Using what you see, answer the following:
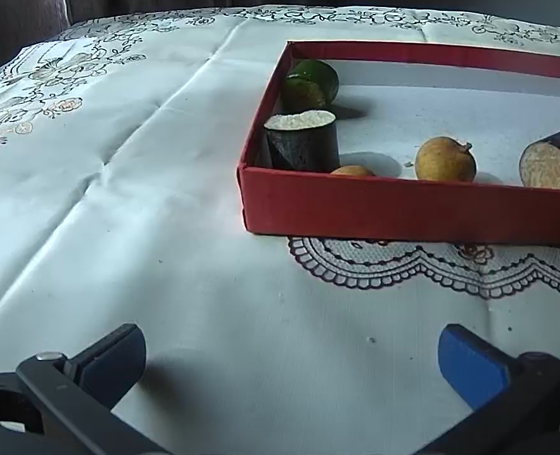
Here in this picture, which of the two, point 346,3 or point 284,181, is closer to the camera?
point 284,181

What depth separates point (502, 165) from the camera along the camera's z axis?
24.8 cm

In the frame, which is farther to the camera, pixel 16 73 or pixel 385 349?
pixel 16 73

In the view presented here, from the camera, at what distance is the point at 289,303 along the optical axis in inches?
7.05

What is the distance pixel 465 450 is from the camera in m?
0.06

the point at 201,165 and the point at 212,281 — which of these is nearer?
the point at 212,281

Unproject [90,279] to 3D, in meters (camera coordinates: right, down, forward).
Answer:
(-0.082, 0.023, 0.192)

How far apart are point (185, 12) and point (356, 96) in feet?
1.27

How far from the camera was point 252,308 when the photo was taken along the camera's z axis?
0.18m

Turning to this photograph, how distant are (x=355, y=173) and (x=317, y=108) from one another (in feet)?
0.34

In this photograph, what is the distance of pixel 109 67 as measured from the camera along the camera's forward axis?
1.393 ft

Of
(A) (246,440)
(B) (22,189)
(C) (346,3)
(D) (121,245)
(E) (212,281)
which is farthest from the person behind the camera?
(C) (346,3)

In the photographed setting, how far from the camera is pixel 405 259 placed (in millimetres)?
196

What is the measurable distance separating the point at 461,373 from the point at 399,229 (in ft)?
0.29

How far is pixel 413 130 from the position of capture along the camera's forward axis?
0.925 ft

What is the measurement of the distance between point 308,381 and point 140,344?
56 millimetres

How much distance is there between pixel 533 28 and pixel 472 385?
22.55 inches

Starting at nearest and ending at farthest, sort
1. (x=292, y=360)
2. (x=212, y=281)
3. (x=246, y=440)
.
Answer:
(x=246, y=440), (x=292, y=360), (x=212, y=281)

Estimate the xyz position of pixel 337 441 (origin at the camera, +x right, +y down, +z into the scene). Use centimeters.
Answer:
(1.7, 6.5, 13.2)

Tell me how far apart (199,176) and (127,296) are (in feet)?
0.29

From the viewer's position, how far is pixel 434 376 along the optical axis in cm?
14.8

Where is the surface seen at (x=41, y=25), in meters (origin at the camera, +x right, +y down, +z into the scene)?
(-0.388, -0.324, 0.644)

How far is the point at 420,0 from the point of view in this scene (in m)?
1.12
